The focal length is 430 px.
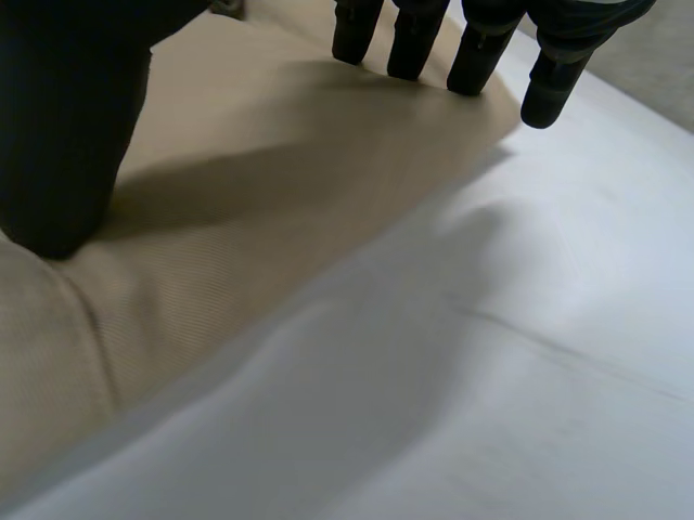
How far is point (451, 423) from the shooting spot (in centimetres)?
11.1

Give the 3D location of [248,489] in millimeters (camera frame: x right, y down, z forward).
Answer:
(-19, 47, 86)

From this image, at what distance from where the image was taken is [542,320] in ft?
0.500

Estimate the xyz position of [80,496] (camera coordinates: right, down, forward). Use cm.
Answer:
(-4.8, 4.4, 7.8)

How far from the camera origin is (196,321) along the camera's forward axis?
0.351 feet

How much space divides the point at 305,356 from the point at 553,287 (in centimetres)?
11.1

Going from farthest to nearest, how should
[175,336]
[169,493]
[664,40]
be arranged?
[664,40] > [175,336] > [169,493]

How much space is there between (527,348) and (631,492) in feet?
0.149

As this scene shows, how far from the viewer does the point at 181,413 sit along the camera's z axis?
0.093 meters

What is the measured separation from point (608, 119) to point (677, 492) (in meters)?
0.371

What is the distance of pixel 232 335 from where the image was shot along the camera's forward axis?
109 millimetres

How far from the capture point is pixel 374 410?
0.107 m

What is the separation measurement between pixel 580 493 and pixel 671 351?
0.295ft

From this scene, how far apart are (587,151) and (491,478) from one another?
274 millimetres

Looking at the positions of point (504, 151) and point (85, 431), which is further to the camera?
point (504, 151)

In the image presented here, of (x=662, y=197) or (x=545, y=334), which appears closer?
(x=545, y=334)

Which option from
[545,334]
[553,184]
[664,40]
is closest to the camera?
[545,334]

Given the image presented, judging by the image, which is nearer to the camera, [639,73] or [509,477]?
[509,477]

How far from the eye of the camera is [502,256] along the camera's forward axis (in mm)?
173

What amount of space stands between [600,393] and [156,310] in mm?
136

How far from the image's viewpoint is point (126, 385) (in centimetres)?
9.3

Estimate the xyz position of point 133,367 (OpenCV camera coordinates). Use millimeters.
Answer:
(-47, 25, 95)

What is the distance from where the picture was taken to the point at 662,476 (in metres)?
0.121
